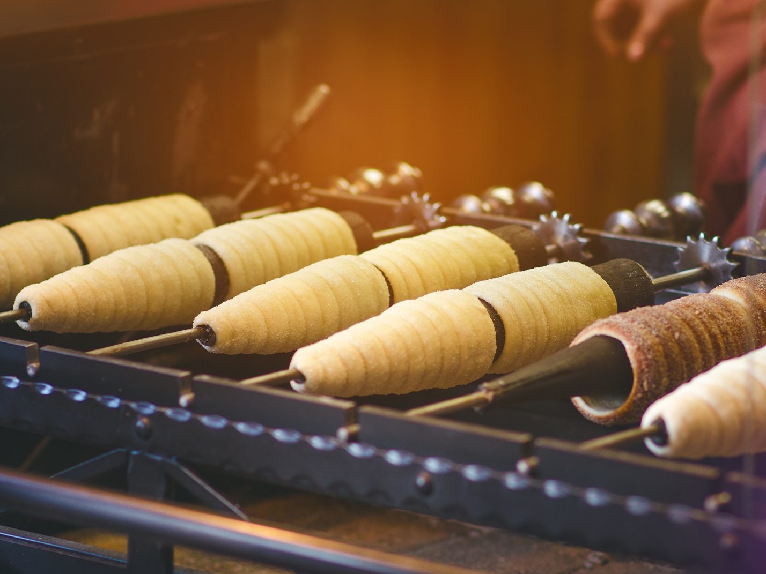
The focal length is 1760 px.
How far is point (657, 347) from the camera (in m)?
1.176
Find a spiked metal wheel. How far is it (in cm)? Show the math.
Location: (707, 260)
Edges: (687, 237), (721, 282)
Apparent span = sqrt((721 - 687)**2 + (282 - 237)**2) = 56 px
Actual span ~ 4.7 cm
Distance from the camera = focal length * actual span / apparent span = 1760 * 4.7 / 56 = 147.7 cm
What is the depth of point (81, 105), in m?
1.604
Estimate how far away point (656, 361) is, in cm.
117.1
